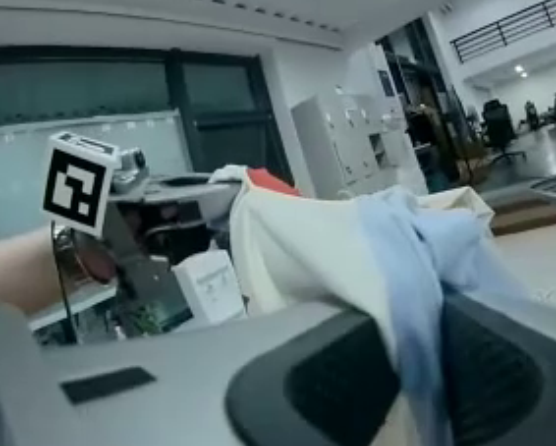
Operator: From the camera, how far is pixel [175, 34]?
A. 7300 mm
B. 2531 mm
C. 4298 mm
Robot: B.
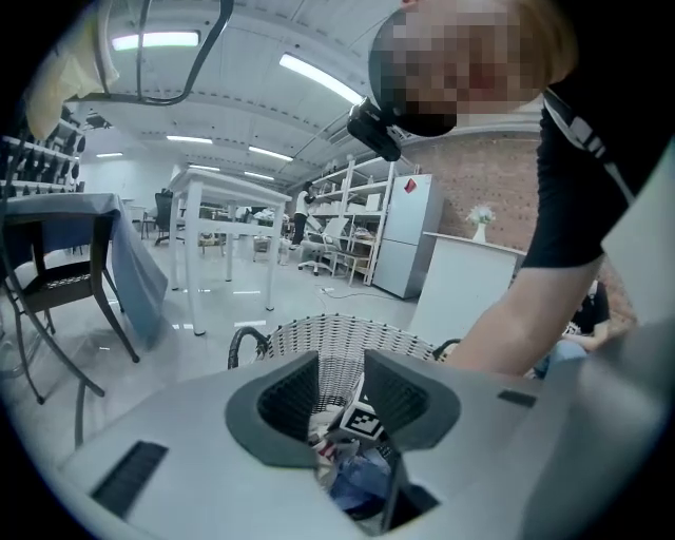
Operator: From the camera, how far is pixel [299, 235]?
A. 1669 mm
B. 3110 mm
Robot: B.
